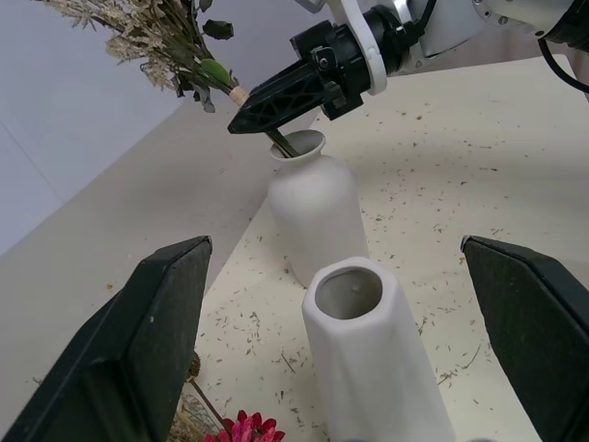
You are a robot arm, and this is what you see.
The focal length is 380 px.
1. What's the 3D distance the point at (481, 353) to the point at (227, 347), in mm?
197 millimeters.
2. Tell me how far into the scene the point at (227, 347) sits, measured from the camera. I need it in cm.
32.1 centimeters.
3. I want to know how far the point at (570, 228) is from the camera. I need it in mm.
327 millimeters.
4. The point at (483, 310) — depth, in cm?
9.5 centimeters.
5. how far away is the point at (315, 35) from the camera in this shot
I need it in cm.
26.9 centimeters.
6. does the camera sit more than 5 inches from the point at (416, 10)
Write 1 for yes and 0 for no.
1
